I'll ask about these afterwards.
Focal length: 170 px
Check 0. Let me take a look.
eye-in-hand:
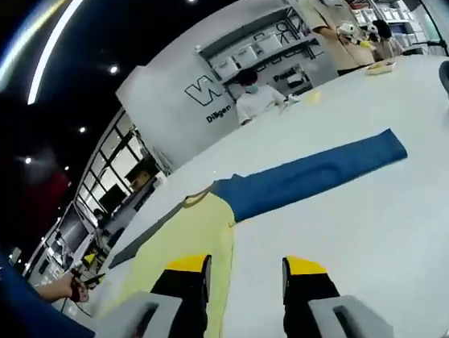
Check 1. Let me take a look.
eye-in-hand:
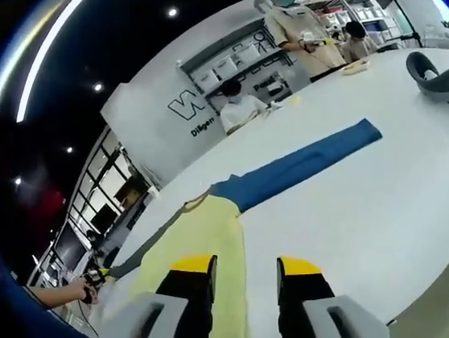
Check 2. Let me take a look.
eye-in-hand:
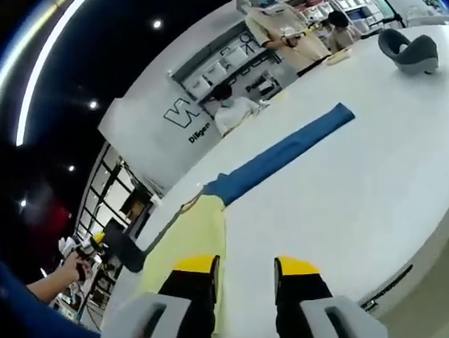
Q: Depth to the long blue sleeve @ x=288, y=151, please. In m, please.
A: about 0.3 m
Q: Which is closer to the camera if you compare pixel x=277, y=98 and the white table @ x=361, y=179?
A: the white table @ x=361, y=179
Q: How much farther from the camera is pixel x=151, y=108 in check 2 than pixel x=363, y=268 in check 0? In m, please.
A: 2.6 m
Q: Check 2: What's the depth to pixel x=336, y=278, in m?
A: about 0.1 m
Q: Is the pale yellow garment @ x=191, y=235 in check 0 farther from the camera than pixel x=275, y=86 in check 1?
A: no
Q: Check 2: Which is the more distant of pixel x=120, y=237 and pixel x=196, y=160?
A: pixel x=196, y=160
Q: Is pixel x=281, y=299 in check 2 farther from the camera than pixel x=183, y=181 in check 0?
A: no
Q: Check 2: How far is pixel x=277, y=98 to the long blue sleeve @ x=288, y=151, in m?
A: about 0.8 m
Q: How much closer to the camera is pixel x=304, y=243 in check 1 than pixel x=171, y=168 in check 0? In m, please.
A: 2.9 m
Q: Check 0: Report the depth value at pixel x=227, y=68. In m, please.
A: about 1.9 m
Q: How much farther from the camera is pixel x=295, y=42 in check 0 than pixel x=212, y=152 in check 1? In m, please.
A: 0.5 m
